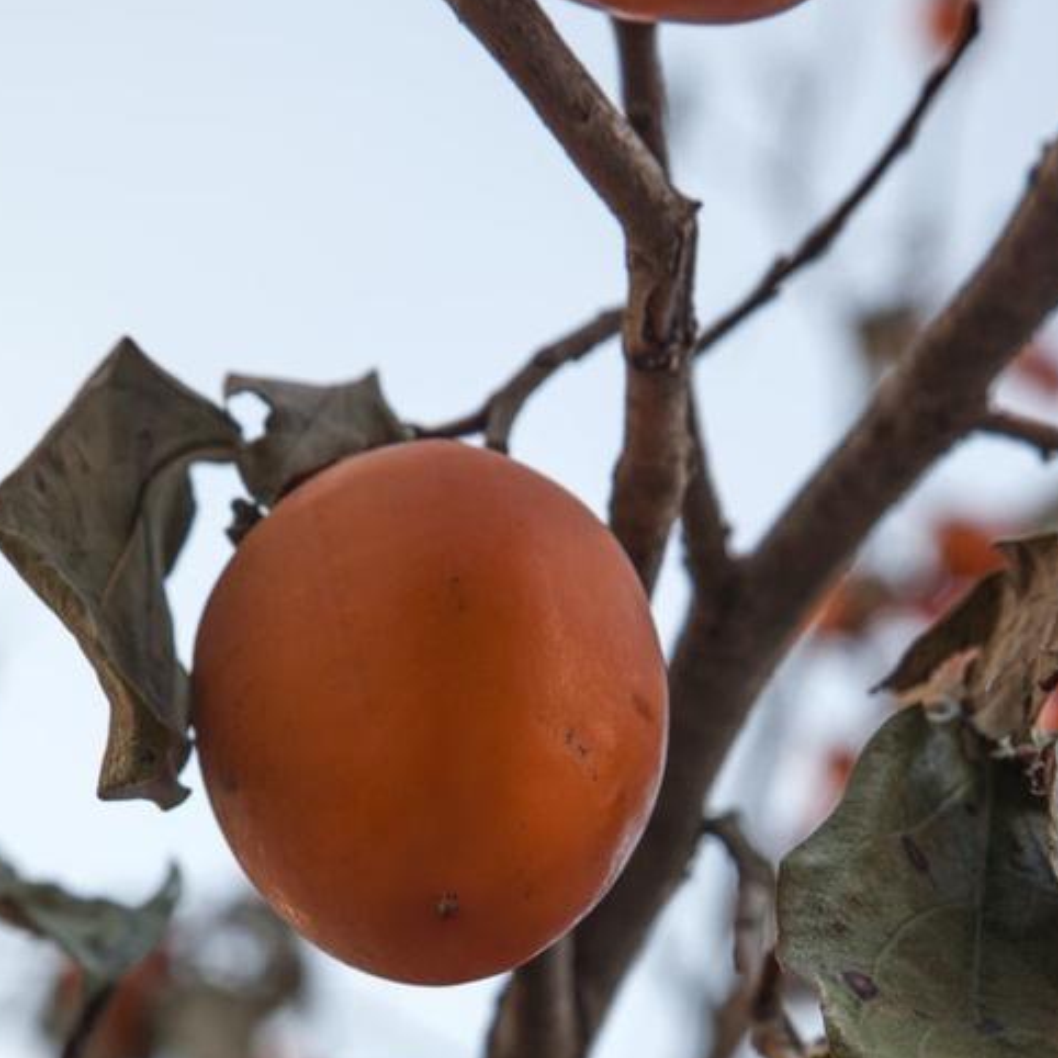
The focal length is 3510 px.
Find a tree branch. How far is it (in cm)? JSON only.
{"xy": [848, 203], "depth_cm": 53.4}
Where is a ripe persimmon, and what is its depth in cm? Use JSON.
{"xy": [429, 712], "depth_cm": 41.6}
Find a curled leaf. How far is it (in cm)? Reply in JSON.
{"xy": [117, 549], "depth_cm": 44.3}
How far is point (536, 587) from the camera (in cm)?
42.0
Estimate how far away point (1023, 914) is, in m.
0.447
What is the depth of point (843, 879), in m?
0.439
